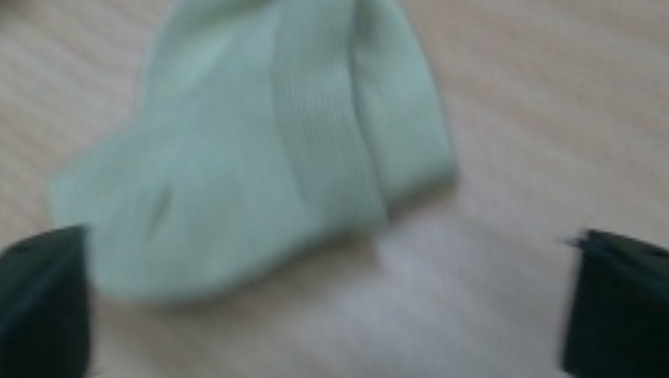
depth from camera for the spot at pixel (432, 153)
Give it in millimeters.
I'd say 164 millimeters.

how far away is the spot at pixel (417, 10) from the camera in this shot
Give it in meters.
Close to 0.189 meters.

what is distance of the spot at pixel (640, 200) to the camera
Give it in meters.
0.158 meters from the camera.

